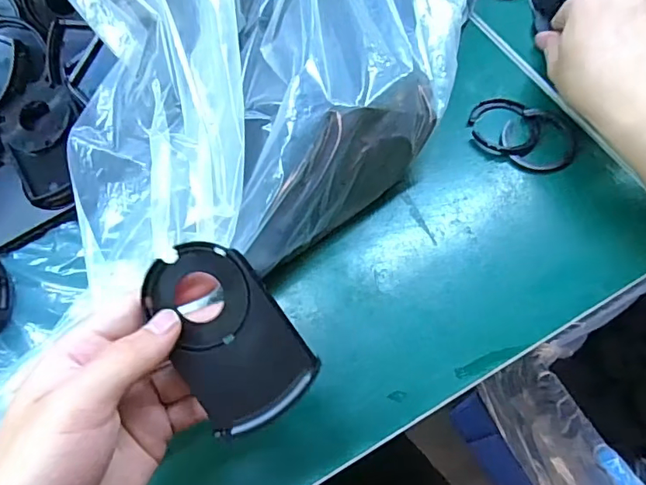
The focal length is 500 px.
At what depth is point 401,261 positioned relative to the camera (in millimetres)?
334

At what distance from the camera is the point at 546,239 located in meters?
0.334

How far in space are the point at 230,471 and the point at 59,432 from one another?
14.3 centimetres

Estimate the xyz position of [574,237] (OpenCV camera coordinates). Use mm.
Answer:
(168, -3, 332)

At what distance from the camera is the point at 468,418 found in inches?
40.51

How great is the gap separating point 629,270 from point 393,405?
176 millimetres

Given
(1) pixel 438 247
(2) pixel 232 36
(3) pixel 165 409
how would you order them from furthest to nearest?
(1) pixel 438 247
(2) pixel 232 36
(3) pixel 165 409

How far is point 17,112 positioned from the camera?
0.358 metres

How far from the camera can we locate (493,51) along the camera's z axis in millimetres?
402

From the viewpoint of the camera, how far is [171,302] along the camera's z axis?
0.239 m

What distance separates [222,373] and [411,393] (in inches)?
4.72

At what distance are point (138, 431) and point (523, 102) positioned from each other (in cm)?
34.1

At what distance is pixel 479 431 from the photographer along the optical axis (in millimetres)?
1018

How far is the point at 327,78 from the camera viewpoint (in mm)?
281

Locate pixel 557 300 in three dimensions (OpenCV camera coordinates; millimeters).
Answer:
(148, 37, 315)

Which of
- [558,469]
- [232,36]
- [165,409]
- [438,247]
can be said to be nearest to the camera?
[165,409]

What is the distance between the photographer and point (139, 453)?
23.3 centimetres

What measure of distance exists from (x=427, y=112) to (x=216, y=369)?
8.04 inches

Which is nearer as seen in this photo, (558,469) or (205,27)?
(205,27)

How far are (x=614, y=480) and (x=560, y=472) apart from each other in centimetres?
9.0

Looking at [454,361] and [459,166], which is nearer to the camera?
[454,361]

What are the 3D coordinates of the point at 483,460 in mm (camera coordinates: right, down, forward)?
(326, 443, 1010)

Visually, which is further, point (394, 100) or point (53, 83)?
point (53, 83)
